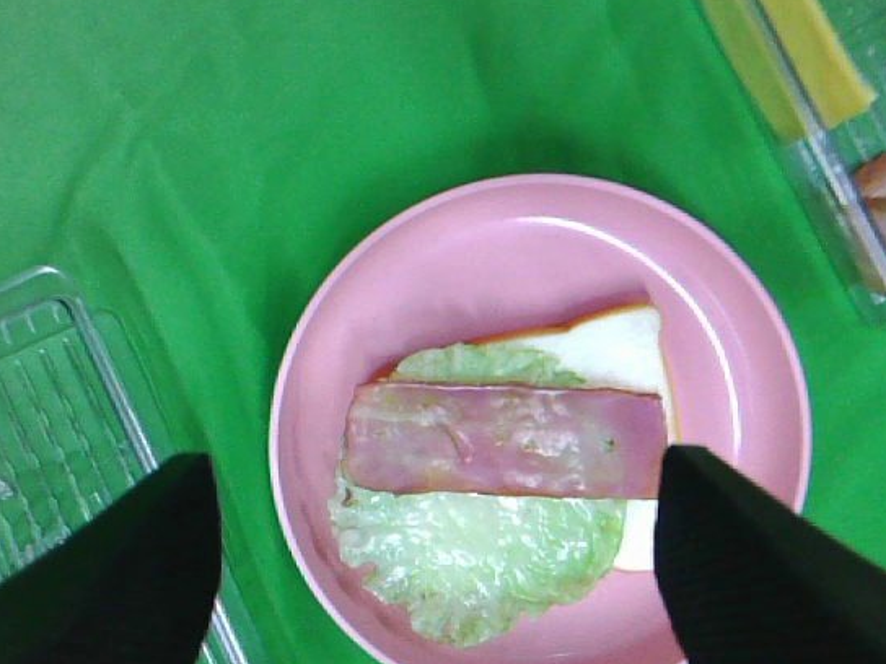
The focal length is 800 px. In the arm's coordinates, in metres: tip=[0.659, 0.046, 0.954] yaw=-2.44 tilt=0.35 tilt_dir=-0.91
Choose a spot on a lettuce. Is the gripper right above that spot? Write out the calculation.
Lettuce: pixel (473, 562)
Where the gripper would land: (415, 368)
Gap right in the picture ≈ 0.024 m
Gap up in the picture ≈ -0.075 m
Picture right, in the arm's axes = (cos(yaw), sin(yaw)) = (cos(-2.44), sin(-2.44)) = (-0.764, -0.645)
Picture up, in the arm's axes = (-sin(yaw), cos(yaw)) = (0.645, -0.764)
Move = gap right × picture right + gap up × picture up = 0.024 × (-0.764, -0.645) + (-0.075) × (0.645, -0.764) = (-0.067, 0.042) m
Goal = tip + move = (0.659, 0.046) + (-0.067, 0.042) = (0.592, 0.088) m
Length of the move = √((-0.067)² + 0.042²) = 0.079 m
Lined up (within 0.02 m)? 0.079 ≥ 0.02, so no
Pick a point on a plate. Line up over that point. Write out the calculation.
Plate: pixel (512, 253)
Where the gripper would land: (415, 368)
Gap right in the picture ≈ 0.039 m
Gap up in the picture ≈ 0.047 m
Picture right, in the arm's axes = (cos(yaw), sin(yaw)) = (cos(-2.44), sin(-2.44)) = (-0.764, -0.645)
Picture up, in the arm's axes = (-sin(yaw), cos(yaw)) = (0.645, -0.764)
Move = gap right × picture right + gap up × picture up = 0.039 × (-0.764, -0.645) + 0.047 × (0.645, -0.764) = (0.001, -0.061) m
Goal = tip + move = (0.659, 0.046) + (0.001, -0.061) = (0.660, -0.015) m
Length of the move = √(0.001² + (-0.061)²) = 0.061 m
Lined up to begin with (within 0.02 m)? 0.061 ≥ 0.02, so no
